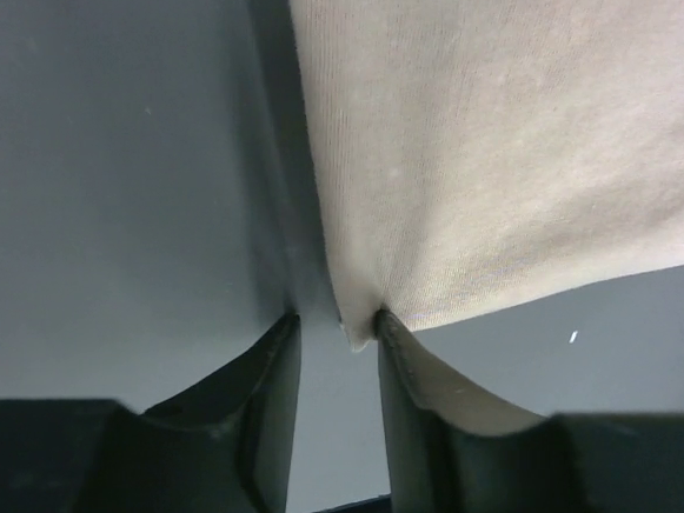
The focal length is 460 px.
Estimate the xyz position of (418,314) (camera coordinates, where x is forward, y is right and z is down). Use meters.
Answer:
(0.155, 0.026, 0.020)

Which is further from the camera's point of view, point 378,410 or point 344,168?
point 378,410

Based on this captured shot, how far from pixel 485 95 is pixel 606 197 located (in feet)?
0.202

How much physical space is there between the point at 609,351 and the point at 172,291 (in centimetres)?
20.3

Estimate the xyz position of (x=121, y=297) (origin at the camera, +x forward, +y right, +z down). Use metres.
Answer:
(0.126, -0.061, 0.011)

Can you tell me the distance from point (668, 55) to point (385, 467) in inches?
8.29

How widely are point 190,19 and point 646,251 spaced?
16.6 cm

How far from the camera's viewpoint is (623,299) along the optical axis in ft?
0.642

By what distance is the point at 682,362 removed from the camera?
0.833 feet

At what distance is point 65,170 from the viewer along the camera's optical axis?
0.101 metres

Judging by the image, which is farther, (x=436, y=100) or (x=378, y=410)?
(x=378, y=410)

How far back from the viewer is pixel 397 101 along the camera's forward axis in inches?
4.35

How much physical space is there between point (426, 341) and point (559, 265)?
0.180ft

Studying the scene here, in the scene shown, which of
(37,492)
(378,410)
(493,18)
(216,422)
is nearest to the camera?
(37,492)

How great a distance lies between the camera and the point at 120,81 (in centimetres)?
9.3

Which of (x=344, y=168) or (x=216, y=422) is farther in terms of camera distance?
(x=344, y=168)

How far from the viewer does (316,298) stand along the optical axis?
0.147m

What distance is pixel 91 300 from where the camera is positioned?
12.4 centimetres

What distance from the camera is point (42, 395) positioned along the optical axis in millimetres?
142

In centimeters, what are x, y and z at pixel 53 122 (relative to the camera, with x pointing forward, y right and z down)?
(9.4, -6.0, -2.8)

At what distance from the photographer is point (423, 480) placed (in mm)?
64

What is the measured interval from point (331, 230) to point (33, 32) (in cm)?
7.7

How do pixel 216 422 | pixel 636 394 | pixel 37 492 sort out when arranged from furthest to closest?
pixel 636 394 > pixel 216 422 > pixel 37 492
